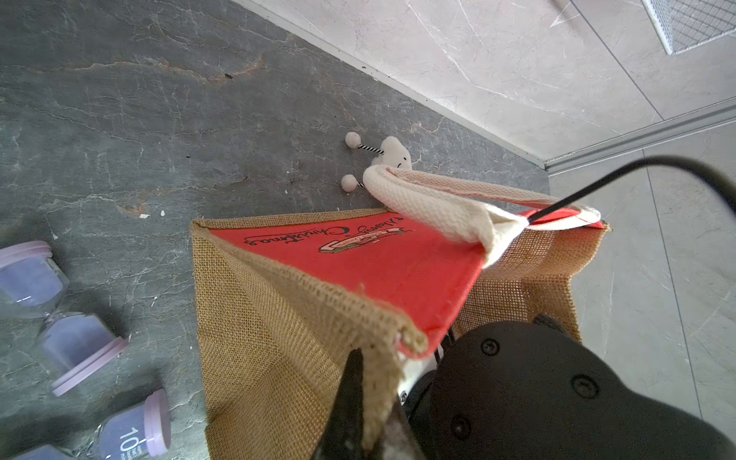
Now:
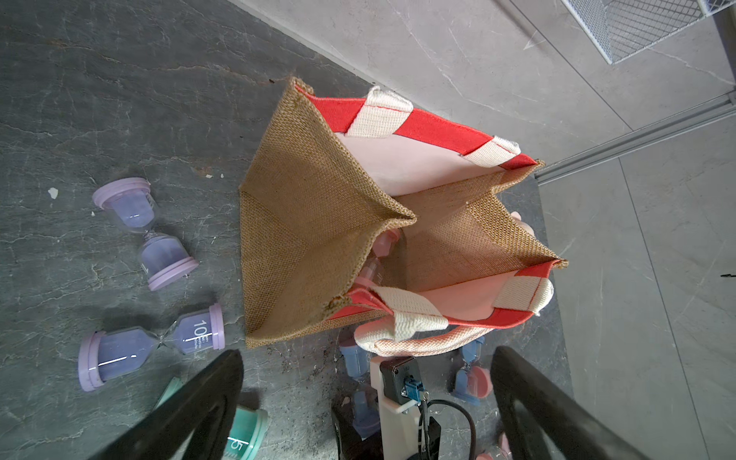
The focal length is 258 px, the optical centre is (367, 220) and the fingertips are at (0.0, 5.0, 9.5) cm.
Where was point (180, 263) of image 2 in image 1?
[100, 354]
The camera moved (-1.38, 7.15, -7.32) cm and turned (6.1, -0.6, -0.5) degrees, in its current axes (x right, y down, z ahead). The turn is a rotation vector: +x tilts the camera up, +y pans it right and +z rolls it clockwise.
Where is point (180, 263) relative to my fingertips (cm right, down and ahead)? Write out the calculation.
Same point in image 1: (100, 354)
Lens distortion: small
With the camera's turn undone = (100, 354) rotated by (-6.1, 0.6, 0.5) degrees = (88, 387)
Shift in y = 387 − 263 = 124 px
Pixels from centre = 387 − 220 = 167 px
Depth = (focal length × move down − pixels from centre × move ahead) ÷ shift = (258 × 7.15 − 167 × (-7.32)) ÷ 124 = (1844.7 − (-1222.44)) ÷ 124 = 3067.14 ÷ 124 = 24.7 cm
Right of the camera ≈ -17.9 cm
Down from the camera ≈ 3.9 cm
Offset = (right, down, depth) − fingertips = (-17.9, 3.9, 24.7) − (0.0, 5.0, 9.5) = (-17.9, -1.1, 15.2) cm
Would closing now pinch that exact spot? no
